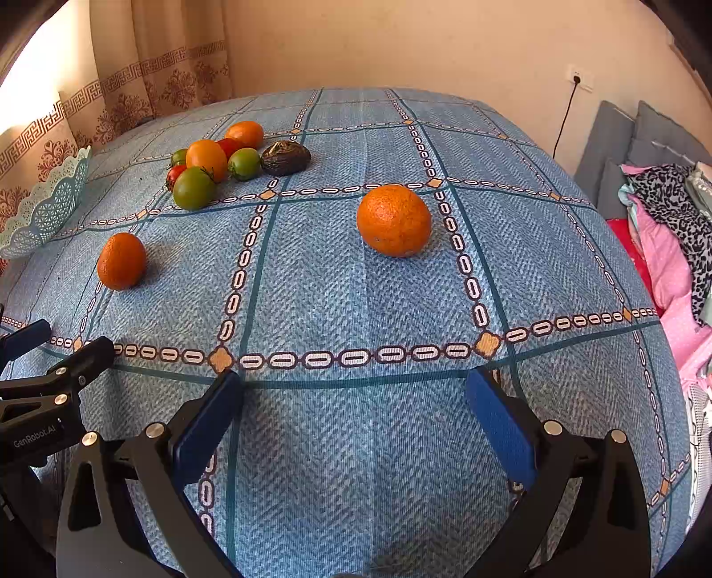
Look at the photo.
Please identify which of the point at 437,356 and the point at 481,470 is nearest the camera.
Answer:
The point at 481,470.
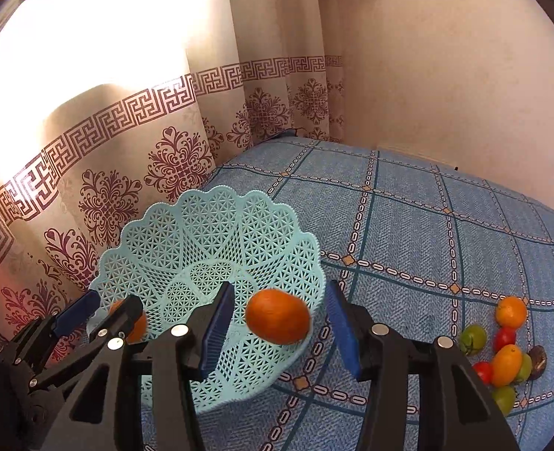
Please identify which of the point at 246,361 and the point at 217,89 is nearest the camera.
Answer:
The point at 246,361.
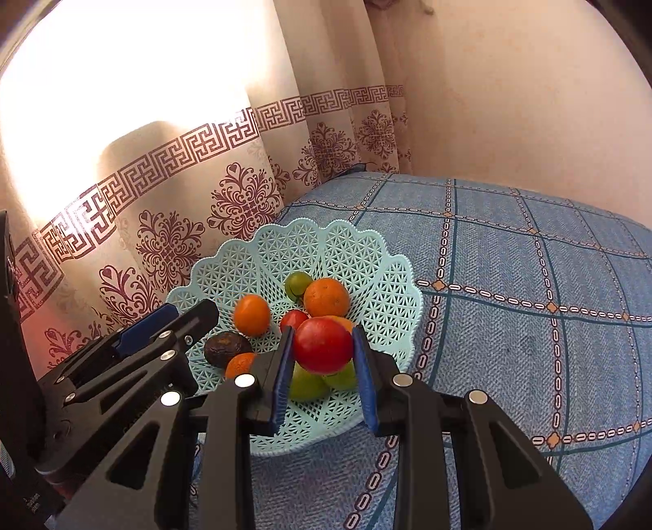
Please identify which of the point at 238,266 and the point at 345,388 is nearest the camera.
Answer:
The point at 345,388.
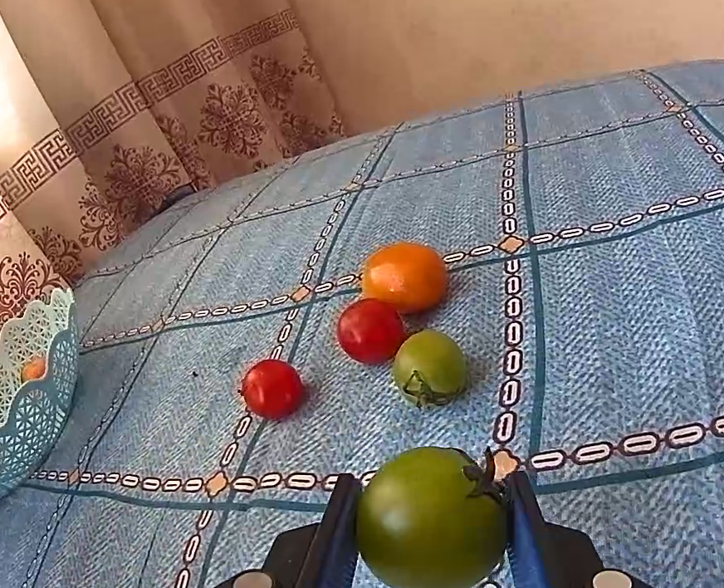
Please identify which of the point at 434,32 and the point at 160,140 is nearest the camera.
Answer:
The point at 160,140.
